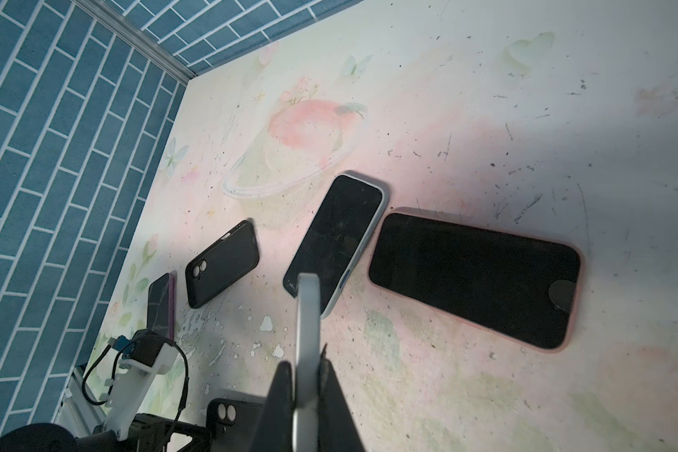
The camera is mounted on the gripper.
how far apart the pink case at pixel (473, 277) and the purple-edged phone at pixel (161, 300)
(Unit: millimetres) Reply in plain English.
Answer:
roughly 477mm
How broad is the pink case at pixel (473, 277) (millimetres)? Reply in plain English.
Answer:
The pink case at pixel (473, 277): about 71mm.
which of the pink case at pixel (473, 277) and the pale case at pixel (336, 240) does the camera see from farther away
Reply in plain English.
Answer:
My answer is the pale case.
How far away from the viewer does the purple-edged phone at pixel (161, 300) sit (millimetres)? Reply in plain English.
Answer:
About 490mm from the camera.
